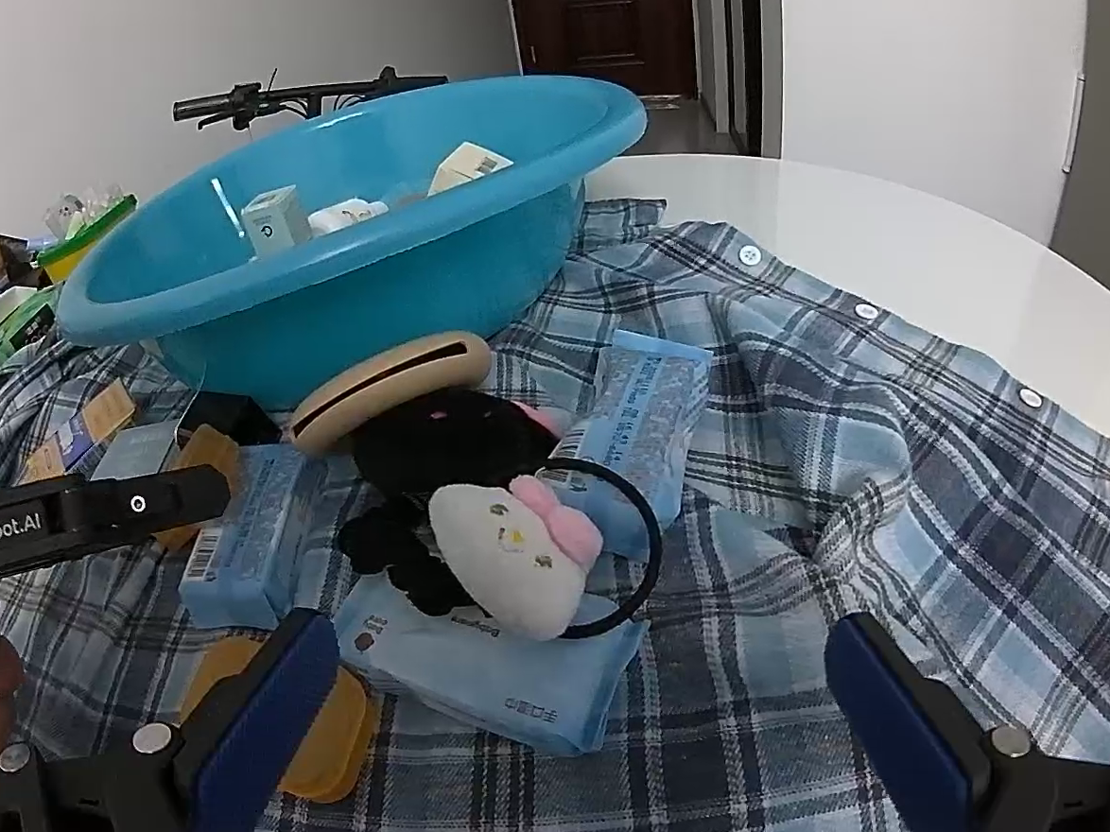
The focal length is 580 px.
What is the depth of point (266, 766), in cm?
7.1
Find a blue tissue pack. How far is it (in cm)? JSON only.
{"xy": [505, 685], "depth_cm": 13.6}
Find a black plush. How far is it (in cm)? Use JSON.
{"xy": [448, 430], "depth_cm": 18.1}
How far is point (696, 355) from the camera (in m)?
0.21
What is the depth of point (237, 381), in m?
0.22
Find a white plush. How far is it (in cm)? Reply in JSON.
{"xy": [514, 563], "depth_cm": 13.4}
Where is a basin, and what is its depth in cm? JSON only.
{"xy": [354, 288], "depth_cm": 19.4}
